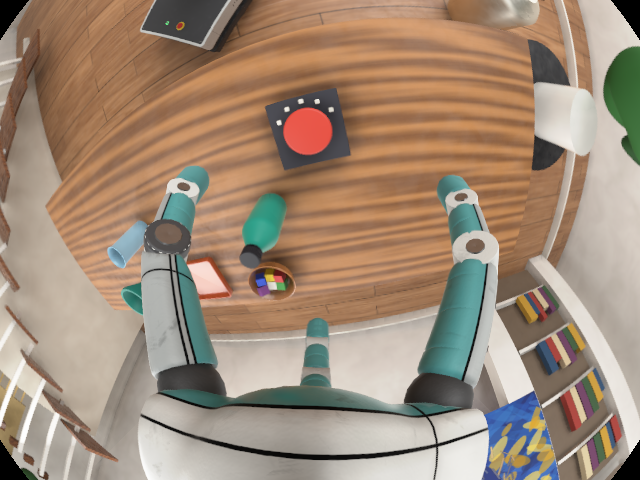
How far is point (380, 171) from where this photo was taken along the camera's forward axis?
16.82 inches

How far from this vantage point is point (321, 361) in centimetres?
13.3

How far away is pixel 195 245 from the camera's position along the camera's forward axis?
535 mm

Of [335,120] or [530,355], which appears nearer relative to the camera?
[335,120]

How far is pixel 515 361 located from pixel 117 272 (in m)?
2.35

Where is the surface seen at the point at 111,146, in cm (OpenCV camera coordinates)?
(-52.7, -23.6, 36.7)

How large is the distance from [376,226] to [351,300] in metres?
1.56

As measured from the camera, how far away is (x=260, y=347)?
2284 millimetres

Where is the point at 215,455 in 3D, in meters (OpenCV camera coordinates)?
(-0.014, 0.028, 0.018)

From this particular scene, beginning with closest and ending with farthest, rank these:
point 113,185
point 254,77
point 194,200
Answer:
point 194,200, point 254,77, point 113,185

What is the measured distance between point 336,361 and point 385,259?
5.943 feet

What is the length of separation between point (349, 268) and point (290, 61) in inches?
18.93

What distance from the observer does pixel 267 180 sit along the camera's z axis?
0.44 meters

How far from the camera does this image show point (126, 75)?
0.84 m

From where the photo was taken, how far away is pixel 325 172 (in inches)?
16.99

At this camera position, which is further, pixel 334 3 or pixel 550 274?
pixel 550 274

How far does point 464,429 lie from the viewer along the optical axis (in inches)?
1.07

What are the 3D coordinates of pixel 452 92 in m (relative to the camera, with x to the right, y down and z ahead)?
(0.257, -0.286, 0.323)

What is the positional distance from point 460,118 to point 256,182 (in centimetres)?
44.2

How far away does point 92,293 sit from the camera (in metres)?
1.51

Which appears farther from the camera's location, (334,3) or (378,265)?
(334,3)

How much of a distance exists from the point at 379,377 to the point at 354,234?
1798mm

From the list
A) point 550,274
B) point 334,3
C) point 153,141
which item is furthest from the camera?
point 550,274
